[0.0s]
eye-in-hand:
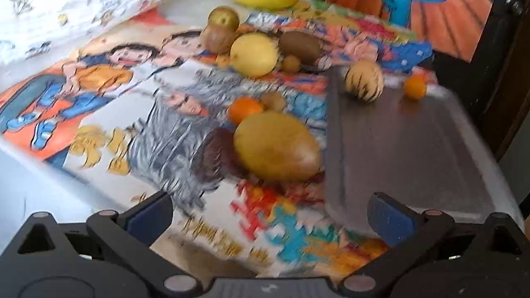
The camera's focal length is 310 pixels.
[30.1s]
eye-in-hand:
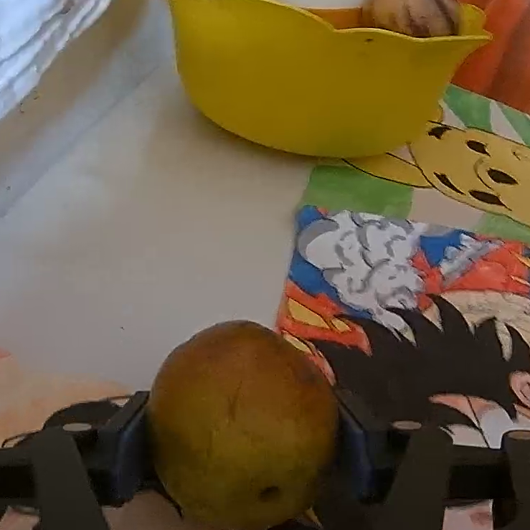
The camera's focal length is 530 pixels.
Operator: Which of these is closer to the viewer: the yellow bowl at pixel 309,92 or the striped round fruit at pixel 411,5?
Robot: the striped round fruit
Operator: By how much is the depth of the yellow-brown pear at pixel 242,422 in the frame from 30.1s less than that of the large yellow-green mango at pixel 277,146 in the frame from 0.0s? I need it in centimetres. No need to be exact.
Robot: 11 cm
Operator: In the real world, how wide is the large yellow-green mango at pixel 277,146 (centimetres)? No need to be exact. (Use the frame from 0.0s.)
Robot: 6 cm
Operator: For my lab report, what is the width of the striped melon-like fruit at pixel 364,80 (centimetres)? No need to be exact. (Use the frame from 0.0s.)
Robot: 5 cm
